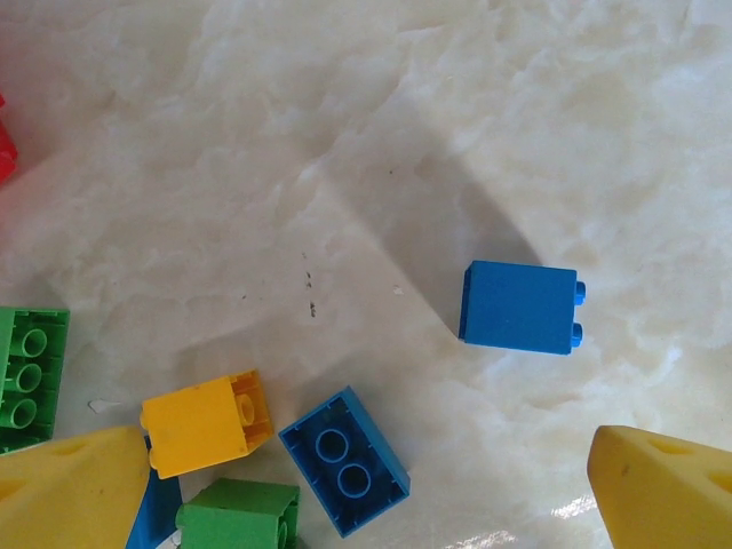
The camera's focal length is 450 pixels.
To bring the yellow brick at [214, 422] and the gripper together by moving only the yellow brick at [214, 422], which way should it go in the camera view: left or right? right
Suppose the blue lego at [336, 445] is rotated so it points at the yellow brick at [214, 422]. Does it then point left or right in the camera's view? left
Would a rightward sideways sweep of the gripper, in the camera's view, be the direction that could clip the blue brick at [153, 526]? no
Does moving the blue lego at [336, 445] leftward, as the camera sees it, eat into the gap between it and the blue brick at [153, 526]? yes
